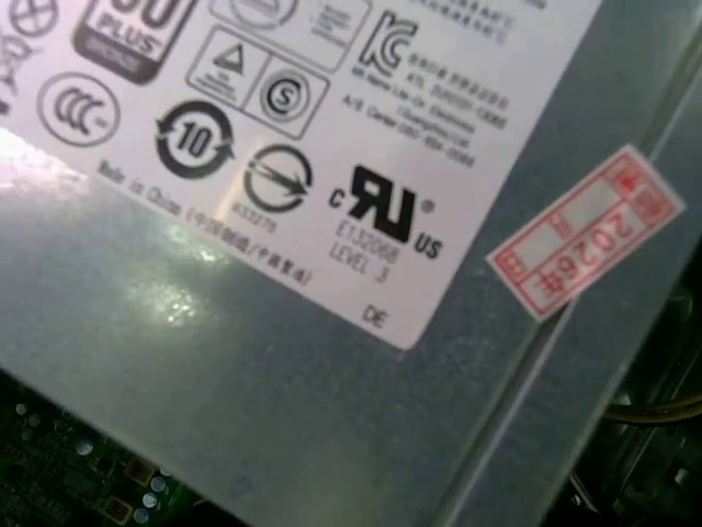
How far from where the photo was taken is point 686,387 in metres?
0.174

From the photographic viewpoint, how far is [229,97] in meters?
0.037

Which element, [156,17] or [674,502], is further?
[674,502]

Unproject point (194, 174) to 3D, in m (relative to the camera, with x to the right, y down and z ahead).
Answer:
(-0.013, -0.008, 0.037)

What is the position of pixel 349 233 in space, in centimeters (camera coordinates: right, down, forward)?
(0.0, -0.3, 3.6)

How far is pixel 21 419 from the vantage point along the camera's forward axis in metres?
0.183

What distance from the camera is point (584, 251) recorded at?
3.5cm

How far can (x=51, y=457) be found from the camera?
0.183 metres

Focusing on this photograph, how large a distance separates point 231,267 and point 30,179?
2.0 cm

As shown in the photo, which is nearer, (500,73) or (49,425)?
(500,73)

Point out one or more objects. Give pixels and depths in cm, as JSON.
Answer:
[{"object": "grey power supply", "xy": [330, 363], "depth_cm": 3.6}]

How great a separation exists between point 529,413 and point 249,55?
0.038 m

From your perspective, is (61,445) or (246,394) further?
(61,445)

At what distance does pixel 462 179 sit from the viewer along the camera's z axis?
0.036 metres

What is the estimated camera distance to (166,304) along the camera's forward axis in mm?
37

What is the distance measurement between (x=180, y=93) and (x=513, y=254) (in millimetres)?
31

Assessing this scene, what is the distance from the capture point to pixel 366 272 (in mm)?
36
